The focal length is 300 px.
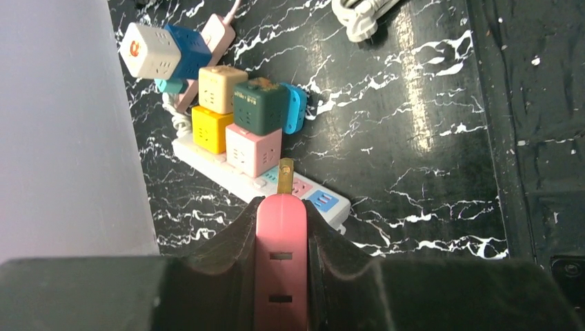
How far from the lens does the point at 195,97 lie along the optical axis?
0.570 metres

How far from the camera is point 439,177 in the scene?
13.36 inches

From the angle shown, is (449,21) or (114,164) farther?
(114,164)

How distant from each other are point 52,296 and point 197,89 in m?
0.566

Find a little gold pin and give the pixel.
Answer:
(283,176)

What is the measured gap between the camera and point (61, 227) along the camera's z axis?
1.940 feet

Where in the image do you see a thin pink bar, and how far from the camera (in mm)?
(279, 269), 98 mm

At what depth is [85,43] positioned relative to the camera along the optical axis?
67.1cm

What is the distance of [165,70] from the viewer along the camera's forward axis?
44.2cm

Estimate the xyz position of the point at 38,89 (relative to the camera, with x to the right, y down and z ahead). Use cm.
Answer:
(-49.9, -15.9, 59.2)

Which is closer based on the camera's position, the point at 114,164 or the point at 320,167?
the point at 320,167

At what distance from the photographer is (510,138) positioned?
0.972 ft

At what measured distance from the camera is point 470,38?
30.3 centimetres

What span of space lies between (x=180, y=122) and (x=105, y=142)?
0.269m

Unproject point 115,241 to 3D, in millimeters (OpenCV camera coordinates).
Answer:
(-387, 166, 667)

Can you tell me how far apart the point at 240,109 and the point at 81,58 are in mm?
506

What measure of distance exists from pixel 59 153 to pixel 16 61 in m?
0.188

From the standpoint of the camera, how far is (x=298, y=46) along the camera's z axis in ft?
1.386

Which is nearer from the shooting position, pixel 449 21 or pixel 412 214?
pixel 449 21
